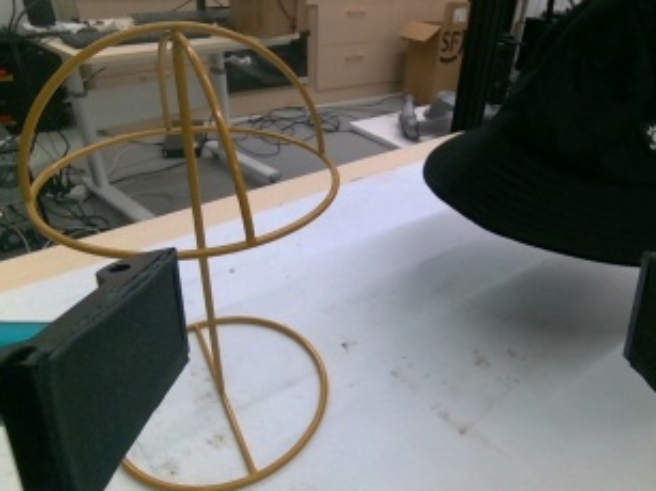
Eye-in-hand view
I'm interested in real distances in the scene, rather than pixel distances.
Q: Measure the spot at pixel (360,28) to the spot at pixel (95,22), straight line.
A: 1.94 m
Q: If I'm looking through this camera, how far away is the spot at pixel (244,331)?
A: 0.42 m
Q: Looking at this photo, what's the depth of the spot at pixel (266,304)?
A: 0.45 m
